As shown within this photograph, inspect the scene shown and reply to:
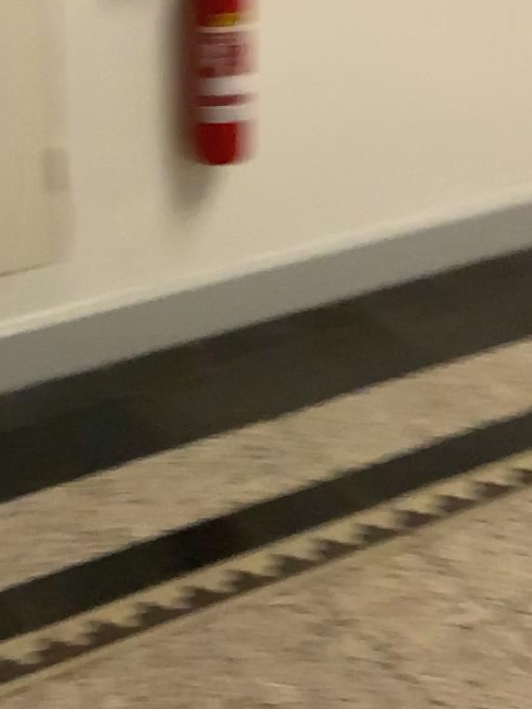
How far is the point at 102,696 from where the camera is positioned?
2.07 m

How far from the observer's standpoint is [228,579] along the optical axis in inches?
90.5

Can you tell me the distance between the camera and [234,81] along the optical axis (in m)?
2.65

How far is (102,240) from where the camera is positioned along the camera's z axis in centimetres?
267

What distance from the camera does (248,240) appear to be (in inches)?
111

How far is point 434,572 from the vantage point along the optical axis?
2323 millimetres
